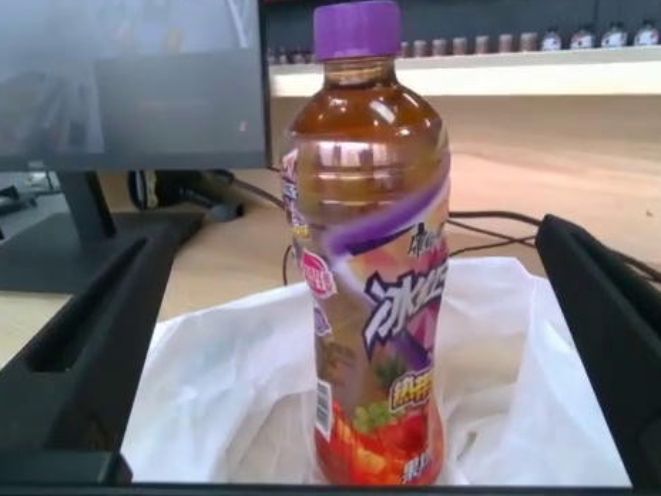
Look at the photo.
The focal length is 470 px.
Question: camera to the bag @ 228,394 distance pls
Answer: 25.3 cm

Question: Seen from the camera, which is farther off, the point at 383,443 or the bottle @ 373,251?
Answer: the point at 383,443

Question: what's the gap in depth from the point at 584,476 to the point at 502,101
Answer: 25.0 cm

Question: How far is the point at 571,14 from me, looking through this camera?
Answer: 167.9 cm

